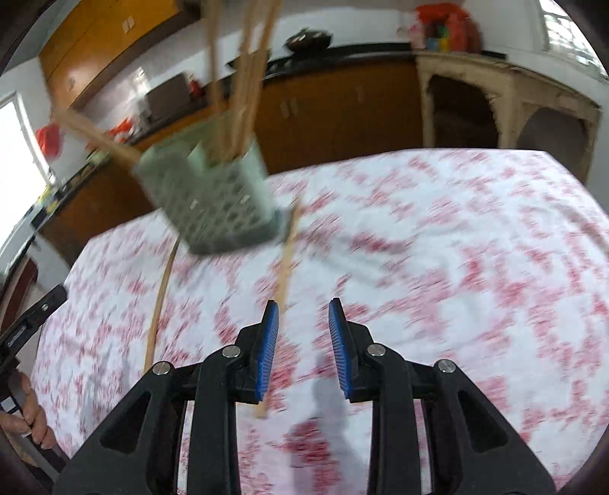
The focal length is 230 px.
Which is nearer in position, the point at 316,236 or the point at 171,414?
the point at 171,414

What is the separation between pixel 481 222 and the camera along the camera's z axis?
0.699 feet

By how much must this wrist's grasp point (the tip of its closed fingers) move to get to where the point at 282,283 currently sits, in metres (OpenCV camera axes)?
(-0.022, -0.002, 0.094)

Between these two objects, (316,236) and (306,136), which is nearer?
(316,236)

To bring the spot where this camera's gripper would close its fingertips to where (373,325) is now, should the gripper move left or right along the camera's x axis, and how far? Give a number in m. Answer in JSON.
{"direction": "right", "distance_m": 0.053}

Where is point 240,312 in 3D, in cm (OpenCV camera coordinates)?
(-6.1, 6.1, 21.2)

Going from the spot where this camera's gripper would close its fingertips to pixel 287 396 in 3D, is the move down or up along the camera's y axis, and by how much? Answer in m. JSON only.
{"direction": "down", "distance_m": 0.073}

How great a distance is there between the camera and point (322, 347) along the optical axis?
17.0 centimetres

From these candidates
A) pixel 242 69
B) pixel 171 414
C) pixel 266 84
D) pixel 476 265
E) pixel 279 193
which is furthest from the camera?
pixel 266 84

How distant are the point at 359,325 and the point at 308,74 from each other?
1.344 metres

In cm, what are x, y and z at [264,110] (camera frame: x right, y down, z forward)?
(-22.6, -78.7, 117.1)

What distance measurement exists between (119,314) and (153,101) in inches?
80.92

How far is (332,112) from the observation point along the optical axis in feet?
3.907

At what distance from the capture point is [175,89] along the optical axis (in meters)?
1.382

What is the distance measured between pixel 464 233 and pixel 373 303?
132 mm

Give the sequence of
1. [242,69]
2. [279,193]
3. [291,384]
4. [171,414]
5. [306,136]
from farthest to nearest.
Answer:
[306,136]
[279,193]
[291,384]
[242,69]
[171,414]

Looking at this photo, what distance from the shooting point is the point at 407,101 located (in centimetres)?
110.3

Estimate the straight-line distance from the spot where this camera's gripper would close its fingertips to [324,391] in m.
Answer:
0.070

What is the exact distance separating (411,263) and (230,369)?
185 millimetres

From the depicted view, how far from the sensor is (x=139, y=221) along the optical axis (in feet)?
1.394

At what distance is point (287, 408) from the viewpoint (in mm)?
142

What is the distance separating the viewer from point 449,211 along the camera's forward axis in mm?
237

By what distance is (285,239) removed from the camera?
268 millimetres

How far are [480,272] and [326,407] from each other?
0.581 ft

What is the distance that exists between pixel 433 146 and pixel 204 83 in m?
1.760

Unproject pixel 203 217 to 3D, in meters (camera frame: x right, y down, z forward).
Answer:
(-0.109, -0.033, 0.237)

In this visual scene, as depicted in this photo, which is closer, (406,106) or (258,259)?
(258,259)
